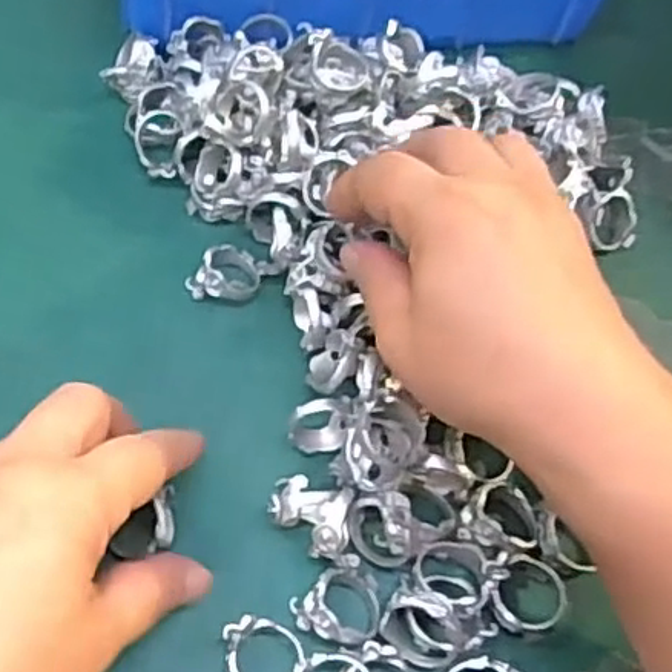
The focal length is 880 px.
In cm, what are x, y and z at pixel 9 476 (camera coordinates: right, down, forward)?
(-9.2, 4.0, 23.6)

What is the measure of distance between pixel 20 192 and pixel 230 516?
171 millimetres

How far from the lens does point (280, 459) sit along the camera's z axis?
32.5cm

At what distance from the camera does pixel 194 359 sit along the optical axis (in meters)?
0.34

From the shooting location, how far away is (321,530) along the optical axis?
0.962 feet

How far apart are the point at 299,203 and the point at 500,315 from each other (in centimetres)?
12.9

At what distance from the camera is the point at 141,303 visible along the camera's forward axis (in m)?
0.35

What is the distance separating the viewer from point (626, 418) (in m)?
0.25

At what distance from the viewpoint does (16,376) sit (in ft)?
1.07

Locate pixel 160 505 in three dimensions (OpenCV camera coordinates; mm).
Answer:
(-60, 58, 293)

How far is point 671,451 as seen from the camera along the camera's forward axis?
253 millimetres

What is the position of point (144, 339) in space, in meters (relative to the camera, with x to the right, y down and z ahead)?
(-0.077, 0.002, 0.346)

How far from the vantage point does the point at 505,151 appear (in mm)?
306

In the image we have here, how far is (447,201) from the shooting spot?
268 millimetres
